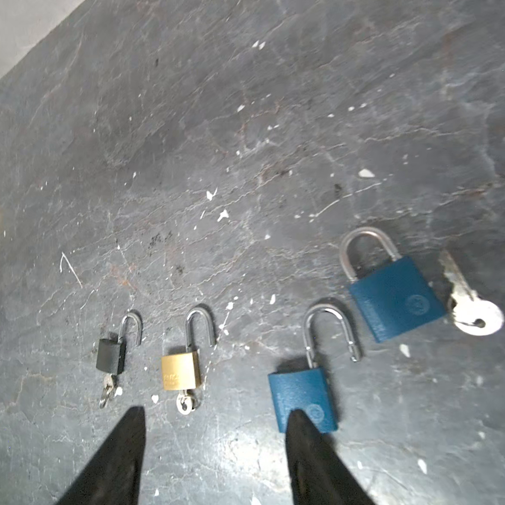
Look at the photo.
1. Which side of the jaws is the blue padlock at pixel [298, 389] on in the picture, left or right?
right
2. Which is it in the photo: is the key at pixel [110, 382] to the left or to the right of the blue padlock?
left
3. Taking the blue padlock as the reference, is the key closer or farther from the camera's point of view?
farther
